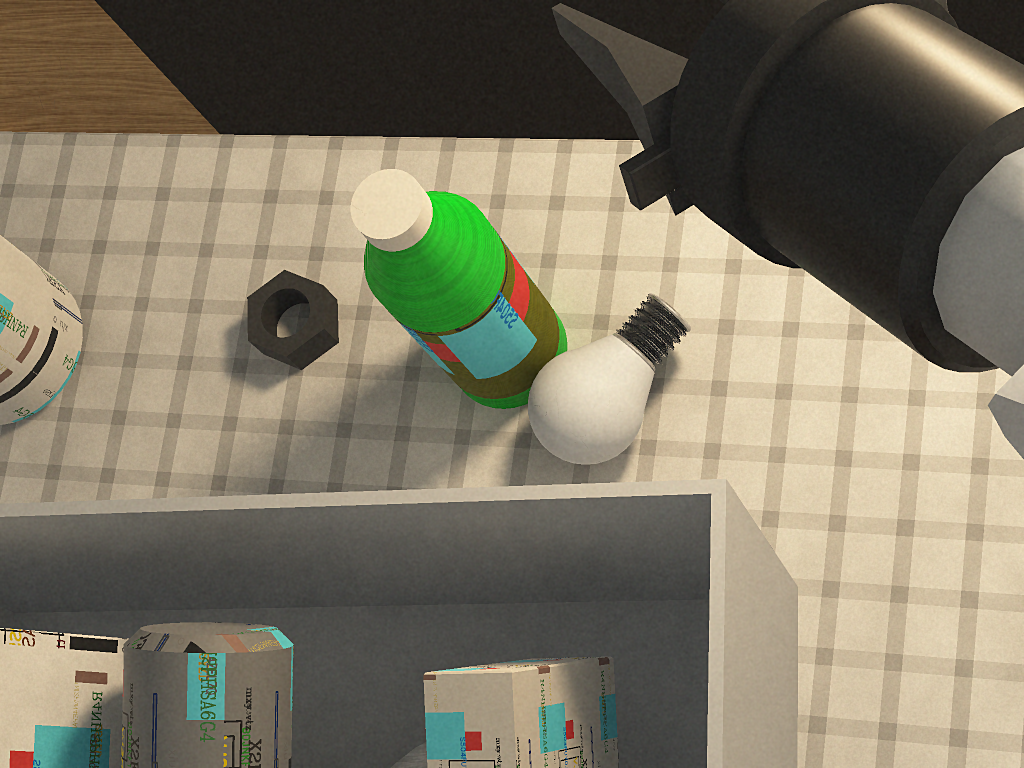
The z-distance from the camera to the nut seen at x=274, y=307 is 106.0 centimeters.
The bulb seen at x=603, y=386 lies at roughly 96.0 centimeters from the camera.
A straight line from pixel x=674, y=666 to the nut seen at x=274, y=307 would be 26.4 centimeters long.
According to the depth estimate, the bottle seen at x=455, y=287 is 90.1 centimeters from the camera.
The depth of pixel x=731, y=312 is 100.6 centimeters.
